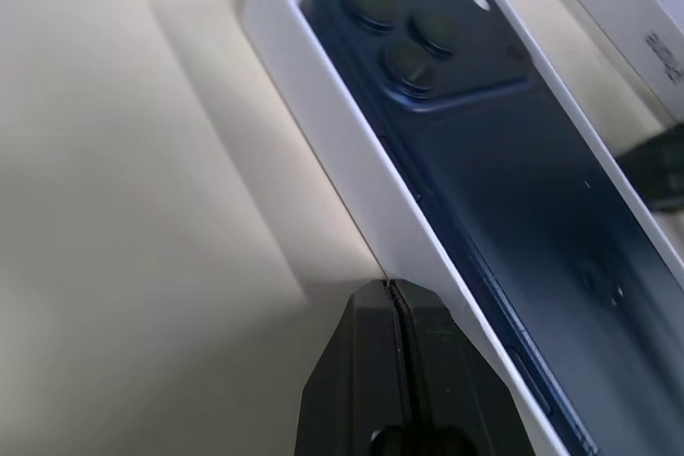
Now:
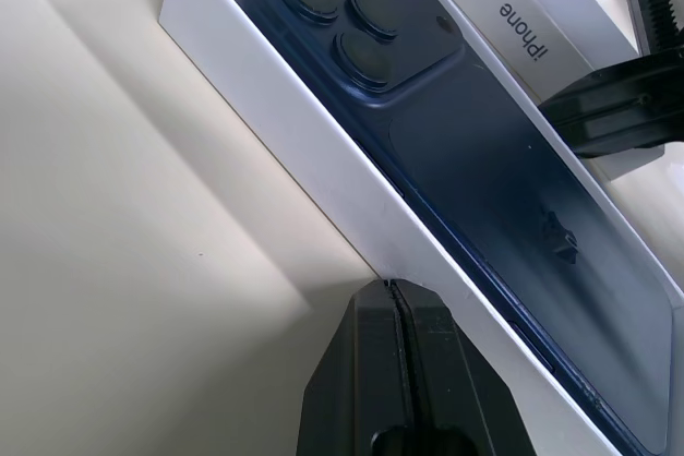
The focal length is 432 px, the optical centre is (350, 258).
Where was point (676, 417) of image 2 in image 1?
out of view
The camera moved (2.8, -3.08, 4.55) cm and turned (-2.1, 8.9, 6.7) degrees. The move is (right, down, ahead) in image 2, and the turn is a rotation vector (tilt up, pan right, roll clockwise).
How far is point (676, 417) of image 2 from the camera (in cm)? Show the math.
In image 1: out of view, so can't triangulate
Depth ≈ 12.1 cm
